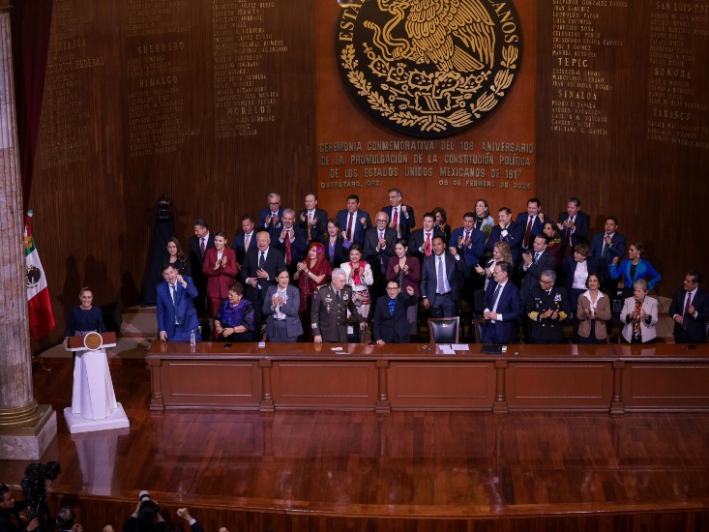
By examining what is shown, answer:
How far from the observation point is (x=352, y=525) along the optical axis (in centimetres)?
938

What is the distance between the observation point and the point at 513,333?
12090mm

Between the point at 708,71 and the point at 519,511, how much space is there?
685 centimetres

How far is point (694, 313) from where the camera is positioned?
11915mm

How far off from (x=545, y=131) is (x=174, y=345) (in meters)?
6.05

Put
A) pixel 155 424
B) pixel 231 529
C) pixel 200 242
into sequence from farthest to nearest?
pixel 200 242
pixel 155 424
pixel 231 529

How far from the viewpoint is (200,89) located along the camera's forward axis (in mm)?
14861

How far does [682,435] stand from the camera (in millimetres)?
10952

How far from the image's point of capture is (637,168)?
14.7 meters

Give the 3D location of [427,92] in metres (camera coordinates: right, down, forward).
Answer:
(0.94, -2.26, 15.16)

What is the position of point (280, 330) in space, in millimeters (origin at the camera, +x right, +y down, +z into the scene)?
(-754, 660, 11925)

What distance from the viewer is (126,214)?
14644mm

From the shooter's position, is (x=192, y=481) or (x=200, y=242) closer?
(x=192, y=481)

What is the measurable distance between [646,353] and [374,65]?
18.8ft

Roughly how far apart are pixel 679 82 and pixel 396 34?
360 centimetres

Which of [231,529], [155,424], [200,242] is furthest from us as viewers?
[200,242]

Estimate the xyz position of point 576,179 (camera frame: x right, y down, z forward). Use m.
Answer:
(2.86, -1.12, 15.05)

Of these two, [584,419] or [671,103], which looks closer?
[584,419]

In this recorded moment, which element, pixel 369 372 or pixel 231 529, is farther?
pixel 369 372

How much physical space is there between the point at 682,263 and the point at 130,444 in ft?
24.2

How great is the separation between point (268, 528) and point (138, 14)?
24.2ft

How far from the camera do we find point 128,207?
48.0 ft

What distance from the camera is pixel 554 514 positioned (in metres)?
9.38
